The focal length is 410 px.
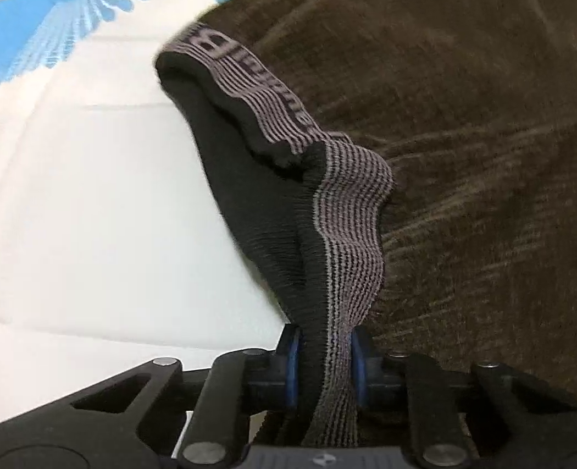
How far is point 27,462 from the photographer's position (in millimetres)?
51

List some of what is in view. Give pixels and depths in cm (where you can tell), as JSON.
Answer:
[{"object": "brown pants", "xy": [531, 175]}, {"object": "bed", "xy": [37, 226], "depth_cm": 22.6}]

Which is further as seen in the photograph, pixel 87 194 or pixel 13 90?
pixel 13 90

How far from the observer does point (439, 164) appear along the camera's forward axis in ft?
0.691

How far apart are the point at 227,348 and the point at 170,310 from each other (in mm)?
37

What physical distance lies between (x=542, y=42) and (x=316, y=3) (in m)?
0.192

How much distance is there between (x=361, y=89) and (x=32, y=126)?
0.790ft

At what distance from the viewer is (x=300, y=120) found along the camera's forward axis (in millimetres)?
195

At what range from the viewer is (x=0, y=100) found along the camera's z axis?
274mm

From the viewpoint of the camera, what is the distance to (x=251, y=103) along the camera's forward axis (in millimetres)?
196

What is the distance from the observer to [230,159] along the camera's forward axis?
7.97 inches

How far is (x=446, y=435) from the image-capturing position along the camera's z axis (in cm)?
6.3

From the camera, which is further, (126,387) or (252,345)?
(252,345)

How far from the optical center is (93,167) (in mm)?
241

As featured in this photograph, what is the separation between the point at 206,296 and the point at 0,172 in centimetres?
19.2

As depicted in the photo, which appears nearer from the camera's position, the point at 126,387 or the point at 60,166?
the point at 126,387

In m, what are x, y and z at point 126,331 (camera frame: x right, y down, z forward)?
(-0.086, 0.051, 0.200)

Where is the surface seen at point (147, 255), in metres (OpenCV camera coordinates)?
(-0.078, 0.012, 0.217)
